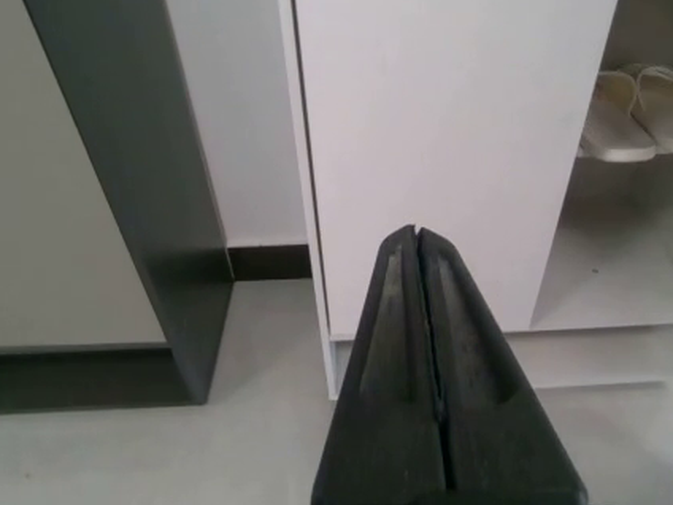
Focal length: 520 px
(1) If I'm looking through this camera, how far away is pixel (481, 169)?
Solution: It's about 485 millimeters away.
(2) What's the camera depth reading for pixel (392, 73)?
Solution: Depth: 432 millimeters.
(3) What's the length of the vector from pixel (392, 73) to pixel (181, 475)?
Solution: The distance is about 551 millimeters.
